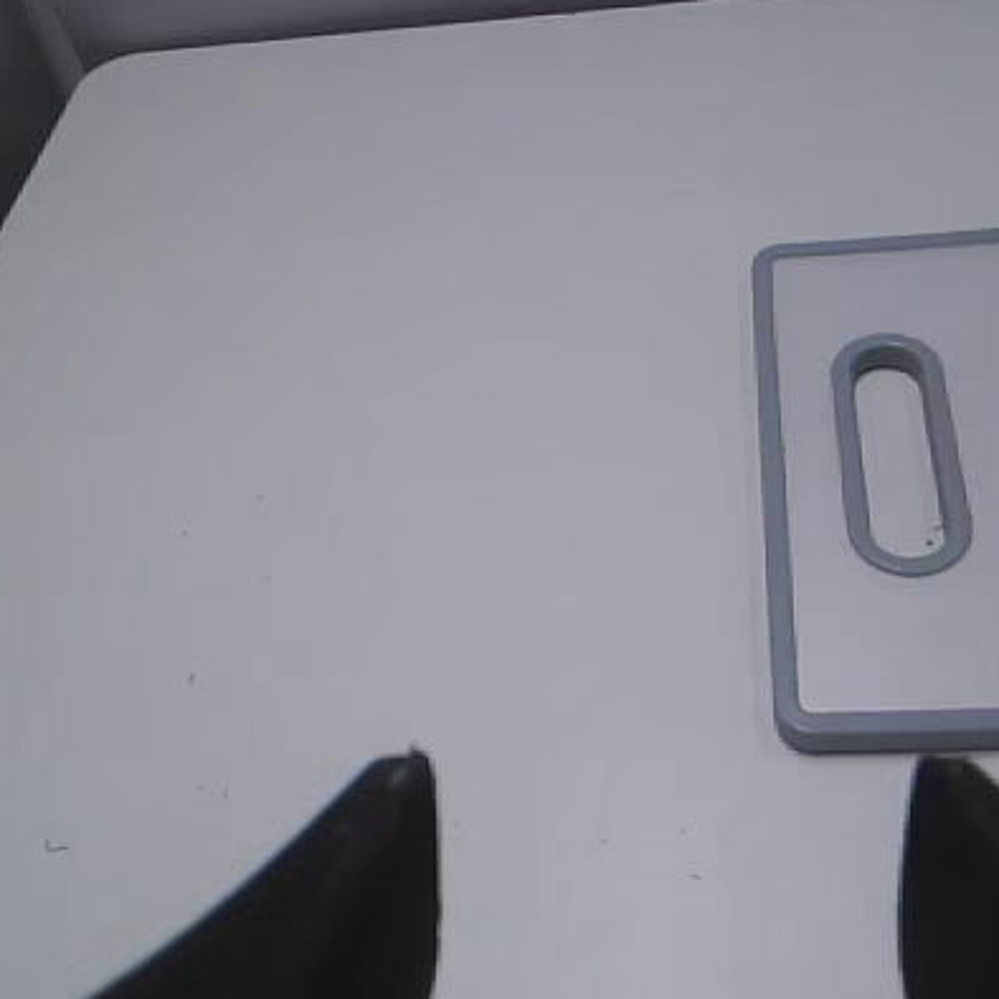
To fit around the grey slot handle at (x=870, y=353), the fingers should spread 1.5 inches.
